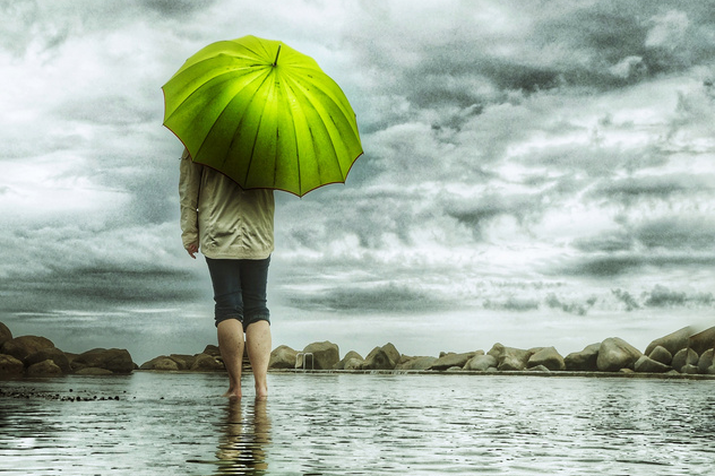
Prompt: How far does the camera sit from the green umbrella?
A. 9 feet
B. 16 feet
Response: B

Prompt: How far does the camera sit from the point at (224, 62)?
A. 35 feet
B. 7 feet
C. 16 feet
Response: C

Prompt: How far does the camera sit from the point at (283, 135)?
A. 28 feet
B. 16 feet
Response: B

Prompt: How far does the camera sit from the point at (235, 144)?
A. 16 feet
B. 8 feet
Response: A

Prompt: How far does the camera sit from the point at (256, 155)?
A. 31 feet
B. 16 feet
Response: B

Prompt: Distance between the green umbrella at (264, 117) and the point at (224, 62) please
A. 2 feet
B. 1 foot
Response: B

